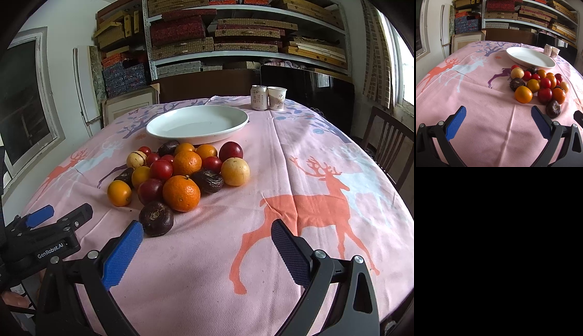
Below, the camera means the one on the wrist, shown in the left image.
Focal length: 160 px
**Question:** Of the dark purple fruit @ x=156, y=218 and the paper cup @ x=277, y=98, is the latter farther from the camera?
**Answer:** Yes.

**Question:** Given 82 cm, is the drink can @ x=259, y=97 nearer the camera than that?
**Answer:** Yes.

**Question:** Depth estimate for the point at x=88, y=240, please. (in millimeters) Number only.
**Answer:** 153

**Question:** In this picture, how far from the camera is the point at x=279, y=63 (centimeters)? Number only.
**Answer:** 101.9

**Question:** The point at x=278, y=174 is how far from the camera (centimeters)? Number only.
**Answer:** 22.8

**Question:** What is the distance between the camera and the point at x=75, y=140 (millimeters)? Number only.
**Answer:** 1046

